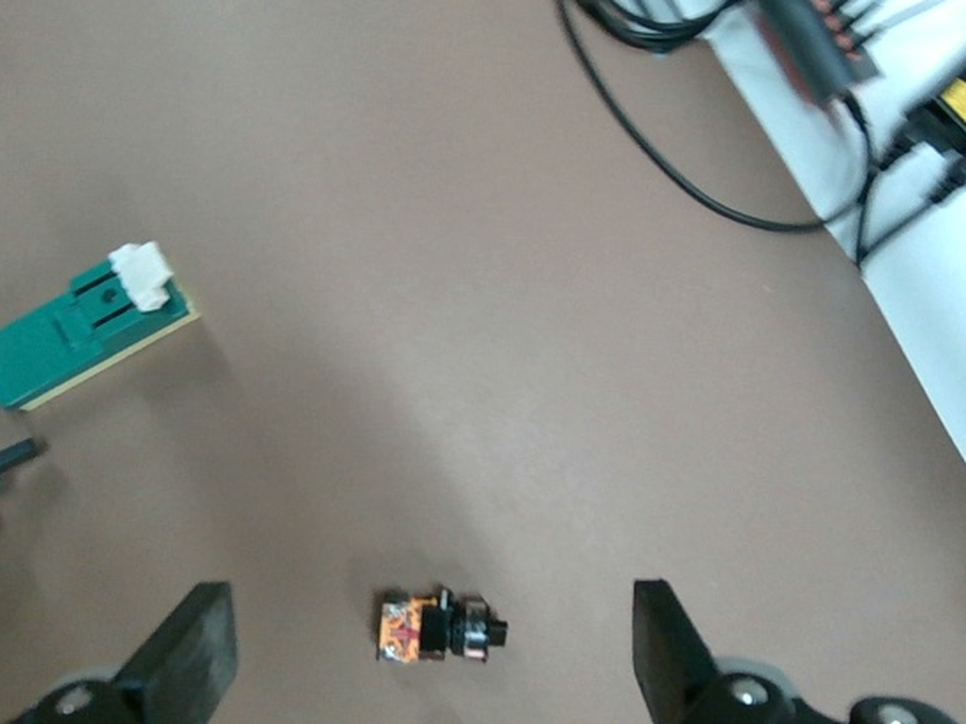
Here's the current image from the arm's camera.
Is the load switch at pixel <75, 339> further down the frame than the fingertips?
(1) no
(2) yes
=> (1) no
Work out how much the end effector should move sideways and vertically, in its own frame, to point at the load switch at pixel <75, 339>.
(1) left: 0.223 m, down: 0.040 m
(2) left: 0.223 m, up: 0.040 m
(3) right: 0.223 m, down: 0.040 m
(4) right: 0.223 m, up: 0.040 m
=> (2) left: 0.223 m, up: 0.040 m
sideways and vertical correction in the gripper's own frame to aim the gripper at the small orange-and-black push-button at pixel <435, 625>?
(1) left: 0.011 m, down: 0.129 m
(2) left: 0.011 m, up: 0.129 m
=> (1) left: 0.011 m, down: 0.129 m
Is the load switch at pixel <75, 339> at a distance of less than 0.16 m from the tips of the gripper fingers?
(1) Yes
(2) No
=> (2) No
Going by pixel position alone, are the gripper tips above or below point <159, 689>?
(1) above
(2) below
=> (1) above
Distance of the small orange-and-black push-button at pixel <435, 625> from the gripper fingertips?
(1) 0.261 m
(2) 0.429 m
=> (1) 0.261 m
